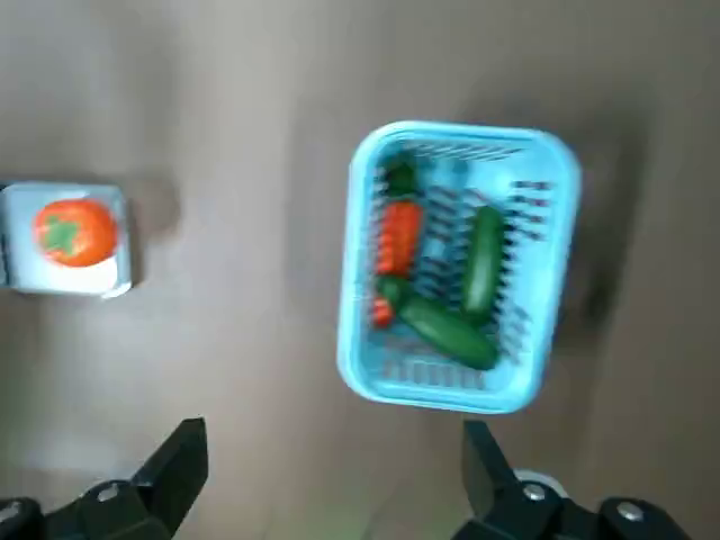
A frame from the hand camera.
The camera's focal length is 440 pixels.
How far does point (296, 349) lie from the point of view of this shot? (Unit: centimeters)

60.8

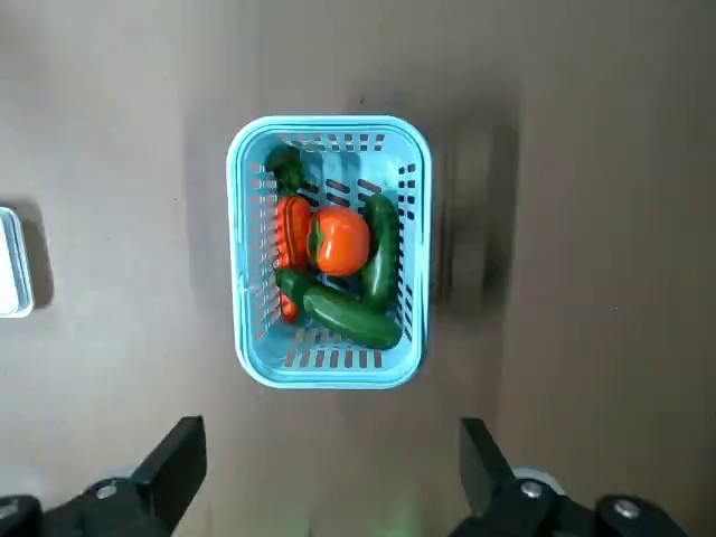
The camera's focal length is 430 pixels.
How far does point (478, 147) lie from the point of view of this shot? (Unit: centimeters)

55.6

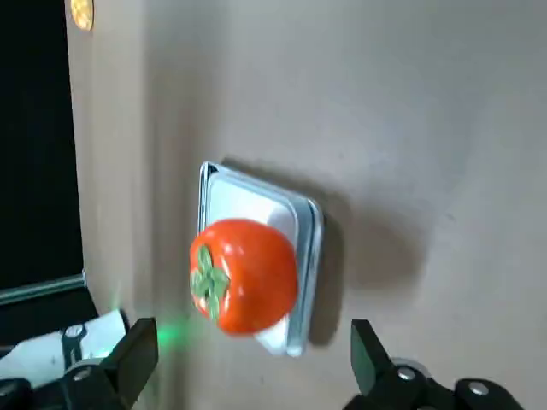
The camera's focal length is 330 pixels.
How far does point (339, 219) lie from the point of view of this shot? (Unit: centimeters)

26.0

